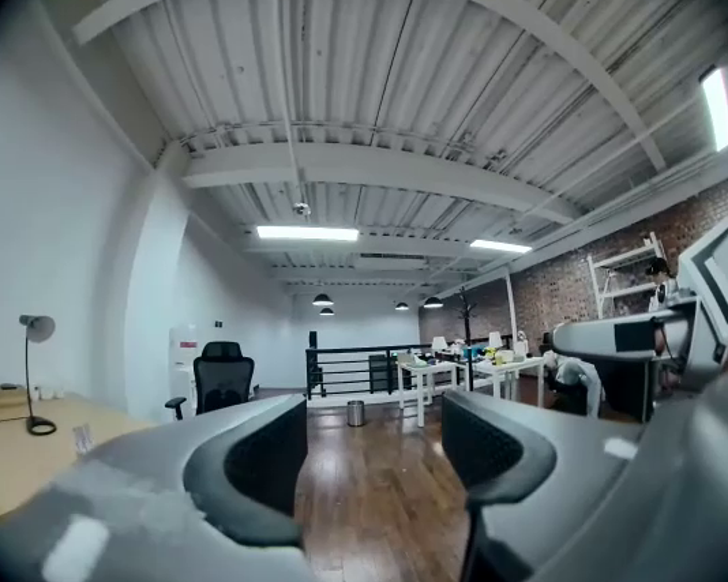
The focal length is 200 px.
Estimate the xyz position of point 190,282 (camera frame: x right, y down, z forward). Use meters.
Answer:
(-2.058, -0.095, 2.039)

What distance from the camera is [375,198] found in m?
2.52

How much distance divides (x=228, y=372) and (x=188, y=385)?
0.64 meters

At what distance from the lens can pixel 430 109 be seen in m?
1.32

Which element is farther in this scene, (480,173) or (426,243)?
(426,243)

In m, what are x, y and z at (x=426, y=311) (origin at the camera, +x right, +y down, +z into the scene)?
(1.470, 0.490, 4.741)

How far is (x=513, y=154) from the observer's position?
1611 mm

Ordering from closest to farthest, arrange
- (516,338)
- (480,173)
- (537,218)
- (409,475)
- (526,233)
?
(409,475), (480,173), (537,218), (526,233), (516,338)

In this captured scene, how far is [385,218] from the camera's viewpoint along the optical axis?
9.840 ft

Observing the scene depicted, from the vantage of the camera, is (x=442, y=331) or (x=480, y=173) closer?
(x=480, y=173)

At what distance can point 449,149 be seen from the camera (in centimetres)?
170.7

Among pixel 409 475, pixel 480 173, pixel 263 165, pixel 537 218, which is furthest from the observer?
pixel 537 218

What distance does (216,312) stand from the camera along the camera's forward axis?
258.8 cm

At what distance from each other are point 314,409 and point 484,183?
12.440 ft

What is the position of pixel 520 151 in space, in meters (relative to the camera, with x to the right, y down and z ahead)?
(1.596, -1.443, 1.558)

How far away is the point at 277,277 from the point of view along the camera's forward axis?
15.285 feet

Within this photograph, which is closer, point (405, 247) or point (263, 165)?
point (263, 165)

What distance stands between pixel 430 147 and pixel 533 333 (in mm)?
3666

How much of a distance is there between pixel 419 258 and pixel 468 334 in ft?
7.12

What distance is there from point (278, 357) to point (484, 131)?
17.433 ft

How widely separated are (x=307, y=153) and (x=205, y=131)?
1.00 m

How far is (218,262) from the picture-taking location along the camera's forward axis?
8.630 ft

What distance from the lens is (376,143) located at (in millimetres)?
1711
